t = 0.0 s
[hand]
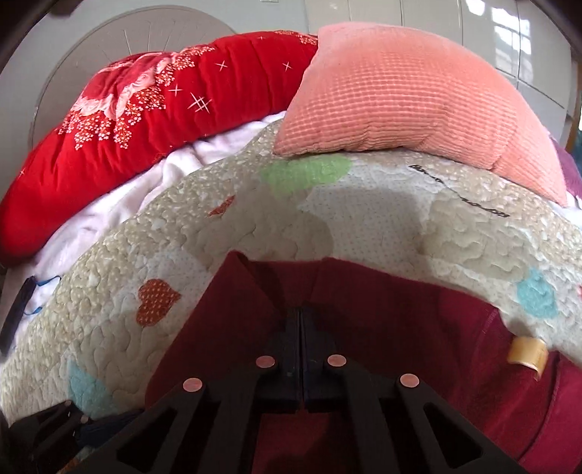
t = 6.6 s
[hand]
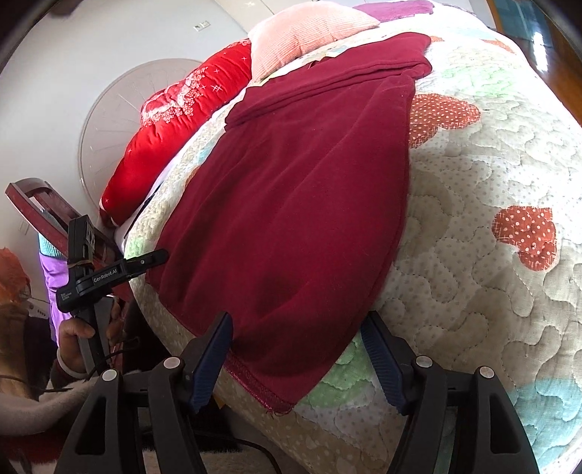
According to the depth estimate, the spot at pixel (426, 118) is 5.9 inches from the camera.
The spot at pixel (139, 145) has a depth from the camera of 23.9 inches.
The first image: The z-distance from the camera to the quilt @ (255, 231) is 7.5 inches.
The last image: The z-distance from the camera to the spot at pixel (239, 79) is 27.6 inches.
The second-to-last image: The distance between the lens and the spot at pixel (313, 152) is 9.8 inches.
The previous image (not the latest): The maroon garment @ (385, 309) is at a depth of 4.5 inches.
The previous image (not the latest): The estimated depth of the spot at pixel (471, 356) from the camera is 3.4 inches.
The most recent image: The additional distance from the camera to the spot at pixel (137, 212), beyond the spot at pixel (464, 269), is 22.1 inches.
